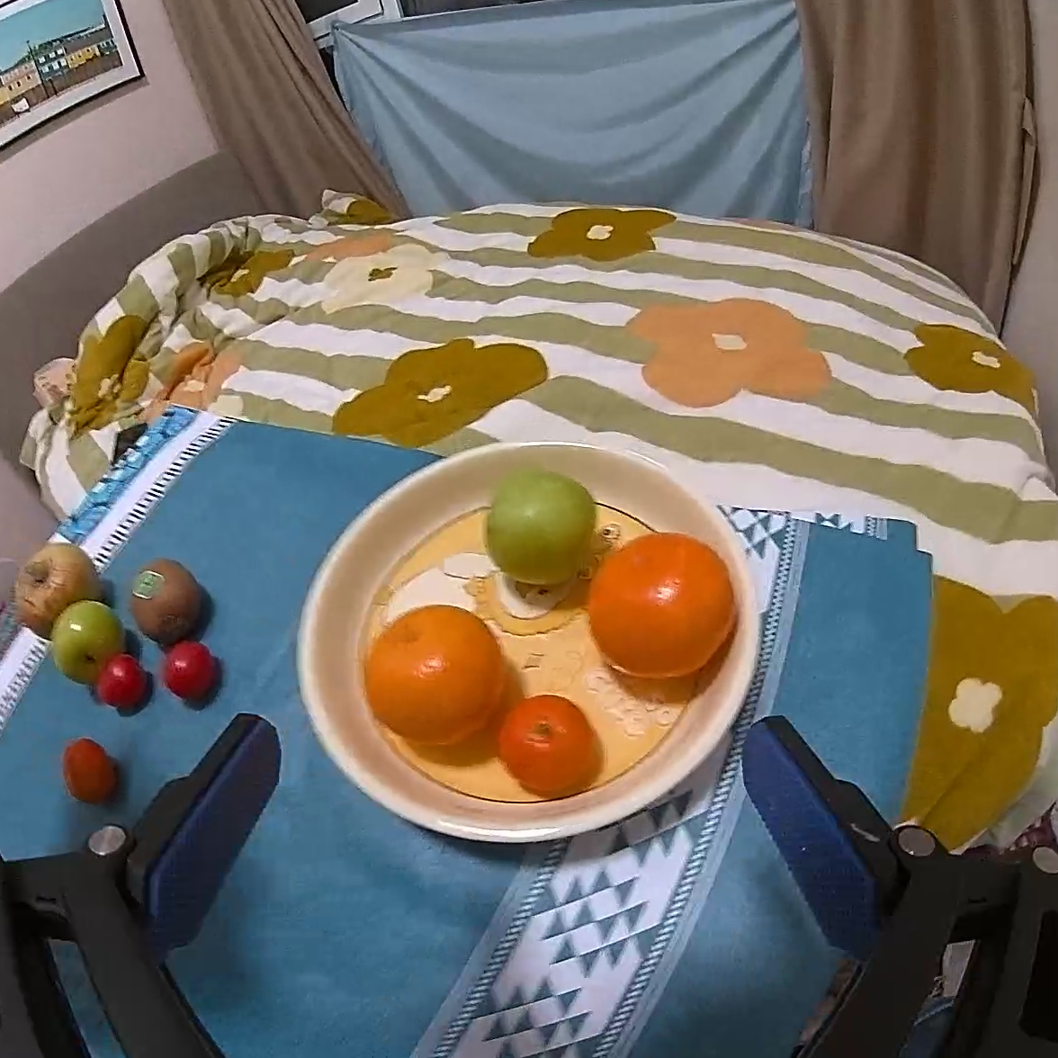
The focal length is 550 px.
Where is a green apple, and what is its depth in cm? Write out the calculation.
Pixel: (540, 528)
Edge pixels: (526, 583), (554, 472)
Size in pixels = sqrt((554 - 526)^2 + (583 - 472)^2) = 114 px
Physical size: about 5.1 cm
Depth = focal length * physical size / size in pixels = 550 * 5.1 / 114 = 24.6 cm
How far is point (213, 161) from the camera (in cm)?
117.5
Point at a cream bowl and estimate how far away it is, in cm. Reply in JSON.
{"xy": [345, 582], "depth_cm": 26.2}
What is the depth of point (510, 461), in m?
0.291
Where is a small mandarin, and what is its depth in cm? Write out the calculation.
Pixel: (549, 746)
Edge pixels: (509, 774), (588, 720)
Size in pixels = sqrt((588 - 509)^2 + (774 - 720)^2) = 96 px
Physical size: about 3.6 cm
Depth = focal length * physical size / size in pixels = 550 * 3.6 / 96 = 20.6 cm
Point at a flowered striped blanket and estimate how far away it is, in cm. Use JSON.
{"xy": [686, 384], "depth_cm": 63.4}
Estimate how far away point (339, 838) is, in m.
0.213
